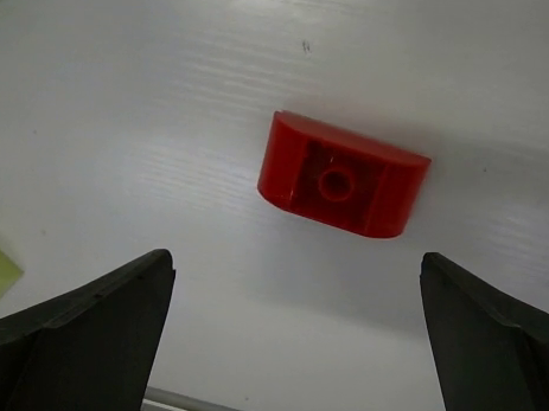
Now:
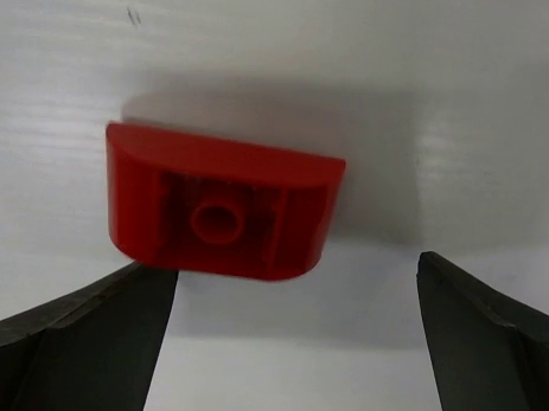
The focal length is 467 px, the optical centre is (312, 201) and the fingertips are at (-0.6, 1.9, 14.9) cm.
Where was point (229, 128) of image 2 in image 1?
[357, 129]
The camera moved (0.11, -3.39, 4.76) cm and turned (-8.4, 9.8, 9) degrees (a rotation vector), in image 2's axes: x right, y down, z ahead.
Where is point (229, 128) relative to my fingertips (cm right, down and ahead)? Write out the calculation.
Same point in image 1: (357, 129)
Lens distortion: small
With the camera's turn undone = (357, 129) rotated by (8.4, -9.8, -9) degrees = (259, 57)
Shift in y = 57 − 128 = -71 px
Pixels from centre = 57 − 201 = -144 px
Depth = (focal length × move down − pixels from centre × move ahead) / shift = (467 × (-3.39) − (-144) × 4.76) / (-71) = (-1583.13 − (-685.44)) / (-71) = -897.69 / (-71) = 12.6 cm
Right of the camera = (x − centre x) × depth / focal length = (229 − 312) × 12.6 / 467 = -2.2 cm
Down from the camera = (y − centre y) × depth / focal length = (128 − 201) × 12.6 / 467 = -2.0 cm
Offset = (right, down, depth) − fingertips = (-2.2, -2.0, 12.6) − (-0.6, 1.9, 14.9) = (-1.6, -3.9, -2.3) cm
Is that point where the fingertips would close? no
